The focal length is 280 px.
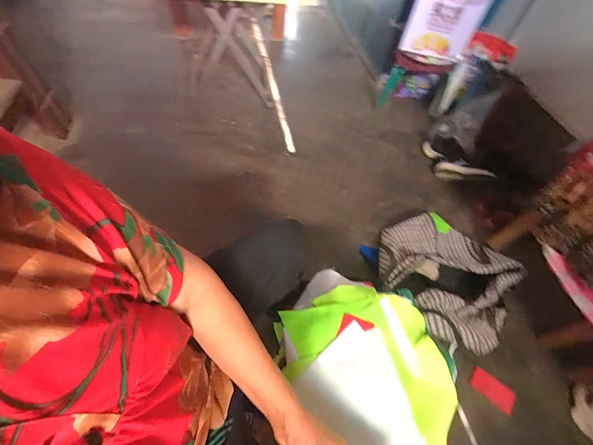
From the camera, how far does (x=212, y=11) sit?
1.11m

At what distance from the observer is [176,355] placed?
0.974 ft

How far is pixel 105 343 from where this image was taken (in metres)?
0.21

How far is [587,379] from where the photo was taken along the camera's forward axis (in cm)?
81.8

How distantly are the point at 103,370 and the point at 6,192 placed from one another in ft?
0.46

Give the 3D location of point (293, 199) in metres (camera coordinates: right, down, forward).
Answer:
(-0.014, -0.099, 1.175)

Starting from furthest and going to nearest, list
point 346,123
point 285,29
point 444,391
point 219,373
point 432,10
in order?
1. point 285,29
2. point 346,123
3. point 432,10
4. point 444,391
5. point 219,373

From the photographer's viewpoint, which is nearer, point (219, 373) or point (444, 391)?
point (219, 373)

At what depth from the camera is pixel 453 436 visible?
31.12 inches

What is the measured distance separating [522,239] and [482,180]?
0.38 metres

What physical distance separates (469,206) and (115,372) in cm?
137.2

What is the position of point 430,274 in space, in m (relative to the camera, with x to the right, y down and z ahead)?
(0.493, 0.191, 1.022)

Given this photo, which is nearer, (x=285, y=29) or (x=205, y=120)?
(x=205, y=120)

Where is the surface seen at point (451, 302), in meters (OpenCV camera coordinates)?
(0.495, 0.257, 0.890)

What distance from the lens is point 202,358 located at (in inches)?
15.21

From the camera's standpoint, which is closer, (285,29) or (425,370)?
(425,370)

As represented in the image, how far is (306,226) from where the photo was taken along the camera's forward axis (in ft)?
3.71

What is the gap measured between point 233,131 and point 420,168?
919 mm

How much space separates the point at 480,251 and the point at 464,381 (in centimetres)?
46.5

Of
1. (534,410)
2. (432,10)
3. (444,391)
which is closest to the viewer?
(444,391)

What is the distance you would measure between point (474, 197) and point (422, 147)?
0.34 meters

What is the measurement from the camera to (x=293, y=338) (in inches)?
22.86

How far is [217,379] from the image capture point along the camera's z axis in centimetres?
42.7
